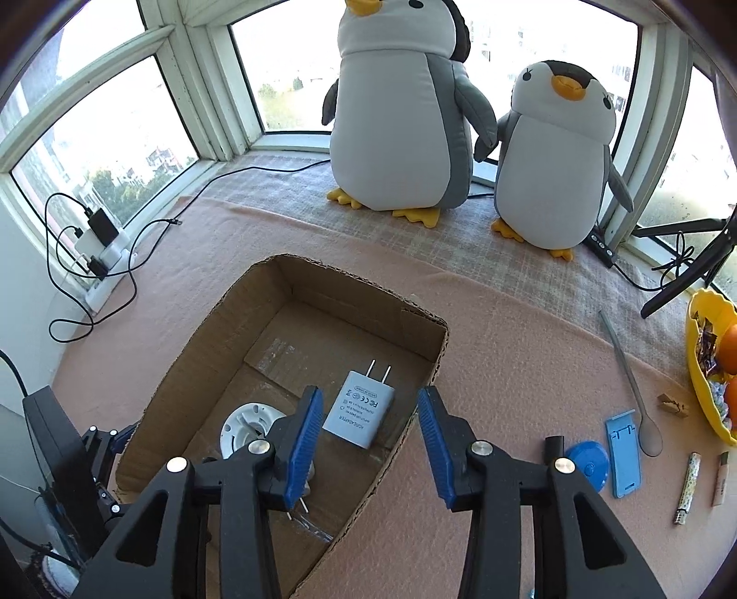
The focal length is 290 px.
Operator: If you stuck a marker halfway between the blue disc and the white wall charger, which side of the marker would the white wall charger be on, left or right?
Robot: left
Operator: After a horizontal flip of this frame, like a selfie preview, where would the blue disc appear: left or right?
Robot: left
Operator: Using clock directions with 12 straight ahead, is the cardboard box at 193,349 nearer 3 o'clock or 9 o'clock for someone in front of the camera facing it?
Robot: 3 o'clock
